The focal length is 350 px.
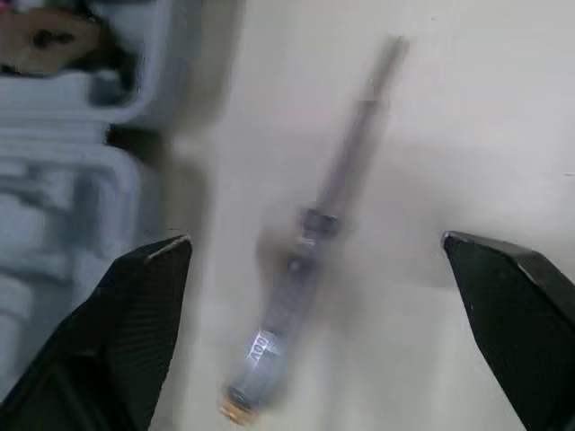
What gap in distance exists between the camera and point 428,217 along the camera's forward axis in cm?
10.2

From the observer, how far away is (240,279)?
0.385ft

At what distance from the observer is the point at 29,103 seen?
129 mm

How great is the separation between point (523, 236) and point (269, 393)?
0.09m

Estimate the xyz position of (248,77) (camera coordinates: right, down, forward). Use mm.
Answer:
(-14, -47, 120)

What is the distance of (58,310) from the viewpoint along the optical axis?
0.421 feet

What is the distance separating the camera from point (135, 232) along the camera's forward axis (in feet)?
0.37

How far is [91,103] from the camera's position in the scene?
0.402 ft

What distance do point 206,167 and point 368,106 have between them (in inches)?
2.27

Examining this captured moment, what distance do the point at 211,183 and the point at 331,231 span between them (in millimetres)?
45

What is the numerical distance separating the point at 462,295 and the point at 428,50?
0.07m

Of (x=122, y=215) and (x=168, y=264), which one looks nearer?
(x=168, y=264)

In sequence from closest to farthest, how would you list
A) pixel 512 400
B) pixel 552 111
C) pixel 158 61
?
1. pixel 512 400
2. pixel 552 111
3. pixel 158 61

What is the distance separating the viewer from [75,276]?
127mm

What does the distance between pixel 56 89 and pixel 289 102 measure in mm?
86

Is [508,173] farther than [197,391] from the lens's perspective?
No

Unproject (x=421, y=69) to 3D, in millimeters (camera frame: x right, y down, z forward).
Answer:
(40, -44, 104)

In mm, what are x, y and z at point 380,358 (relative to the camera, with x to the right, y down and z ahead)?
(27, 42, 104)

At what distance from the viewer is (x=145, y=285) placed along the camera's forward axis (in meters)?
0.07

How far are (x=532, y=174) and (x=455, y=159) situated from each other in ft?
0.07

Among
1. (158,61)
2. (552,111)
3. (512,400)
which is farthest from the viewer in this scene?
(158,61)

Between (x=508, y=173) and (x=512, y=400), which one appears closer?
(x=512, y=400)

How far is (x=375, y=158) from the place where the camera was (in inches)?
4.21
